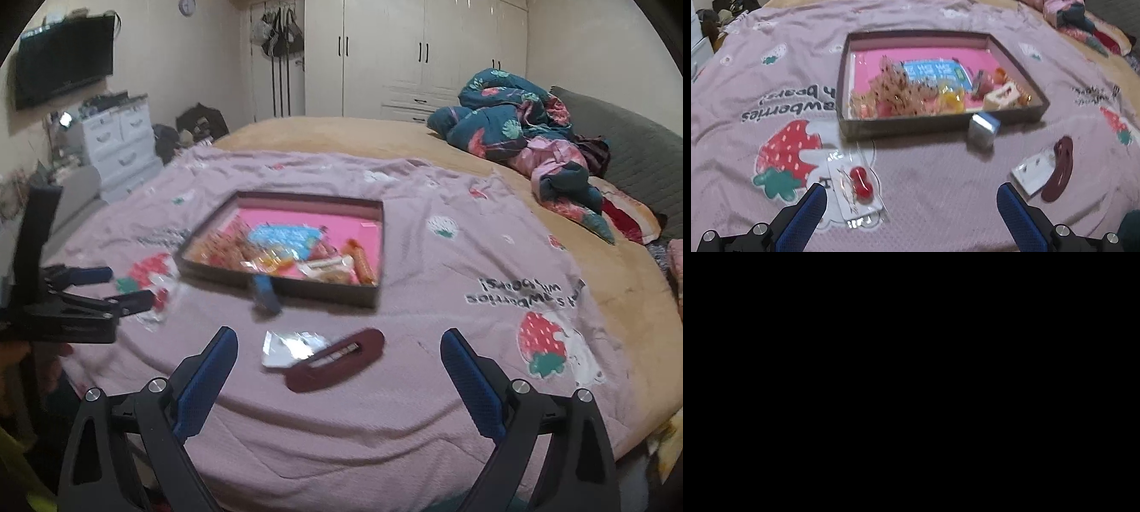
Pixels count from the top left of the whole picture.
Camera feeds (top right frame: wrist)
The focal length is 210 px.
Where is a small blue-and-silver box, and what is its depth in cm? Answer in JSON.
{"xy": [982, 129], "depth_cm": 23.0}
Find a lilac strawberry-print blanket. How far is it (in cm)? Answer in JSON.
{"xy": [928, 217], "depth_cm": 18.7}
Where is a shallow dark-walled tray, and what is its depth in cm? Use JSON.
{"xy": [935, 124], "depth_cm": 24.7}
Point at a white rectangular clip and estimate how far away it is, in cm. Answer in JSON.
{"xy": [1002, 94], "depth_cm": 28.9}
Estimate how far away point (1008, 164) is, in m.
0.234
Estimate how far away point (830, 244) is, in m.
0.159
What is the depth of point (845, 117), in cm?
25.5
